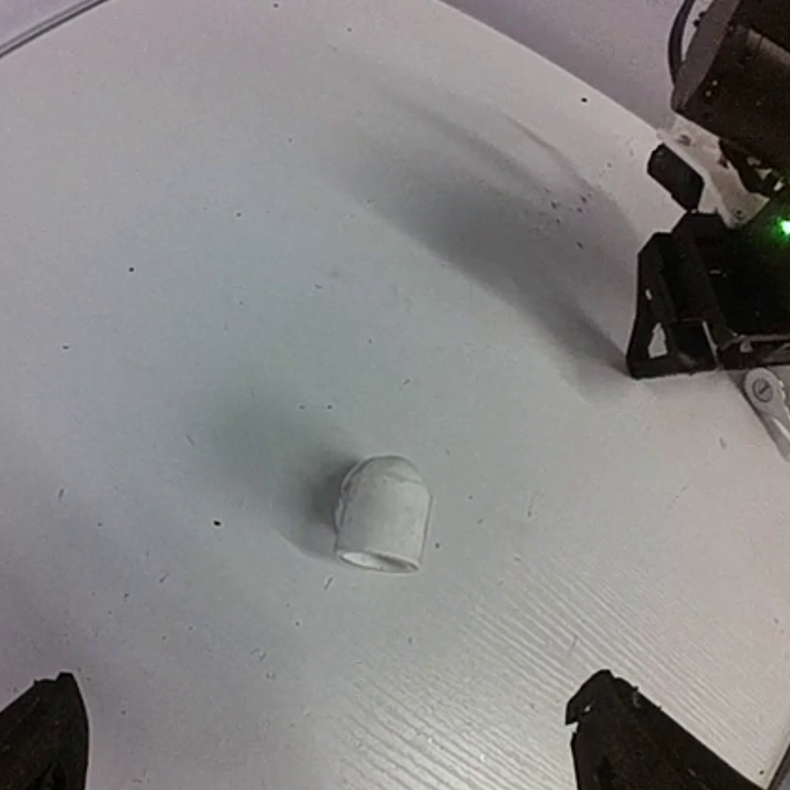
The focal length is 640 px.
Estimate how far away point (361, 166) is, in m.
0.39
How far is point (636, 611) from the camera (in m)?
0.28
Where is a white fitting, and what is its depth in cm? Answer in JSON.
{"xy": [381, 517], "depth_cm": 23.3}
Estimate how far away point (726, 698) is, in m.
0.26
